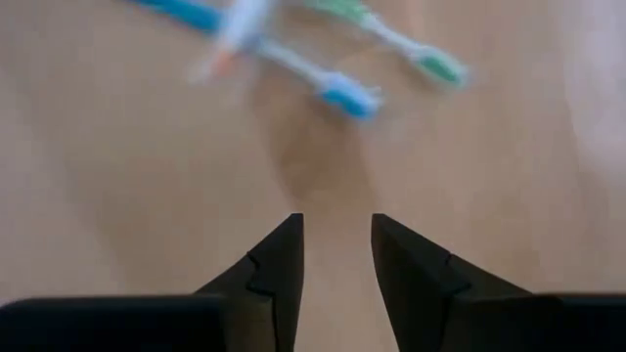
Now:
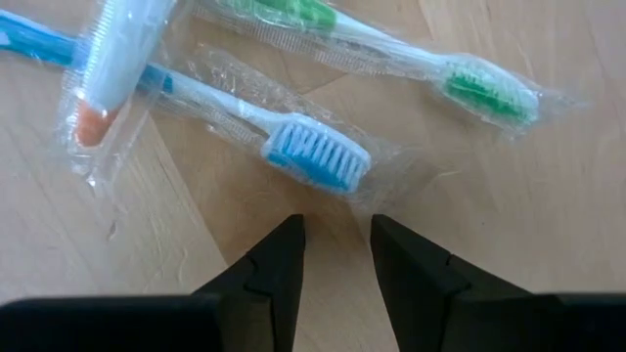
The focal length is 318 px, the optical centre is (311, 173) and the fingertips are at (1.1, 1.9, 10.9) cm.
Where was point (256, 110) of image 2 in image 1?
[312, 66]
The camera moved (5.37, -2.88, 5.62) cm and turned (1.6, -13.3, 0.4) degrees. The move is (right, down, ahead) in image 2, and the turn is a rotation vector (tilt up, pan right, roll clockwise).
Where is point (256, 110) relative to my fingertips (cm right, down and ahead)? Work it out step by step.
In image 1: (312, 66)
Lens distortion: small
With the camera's turn undone = (312, 66) rotated by (-1.6, 13.3, -0.4) degrees = (386, 73)
Parallax in x = 386 − 256 = 130 px
Pixels from centre = 386 − 311 = 75 px
Depth = (focal length × move right − pixels from centre × move ahead) ÷ parallax = (318 × 5.37 − 75 × 5.62) ÷ 130 = (1707.66 − 421.5) ÷ 130 = 1286.16 ÷ 130 = 9.9 cm
Right of the camera = (x − centre x) × depth ÷ focal length = (256 − 311) × 9.9 ÷ 318 = -1.7 cm
Down from the camera = (y − centre y) × depth ÷ focal length = (110 − 173) × 9.9 ÷ 318 = -2.0 cm
From the fingertips = (right, down, depth) − fingertips = (-1.7, -2.0, 9.9) − (1.1, 1.9, 10.9) = (-2.8, -3.9, -1.0) cm
Between the fingers? no
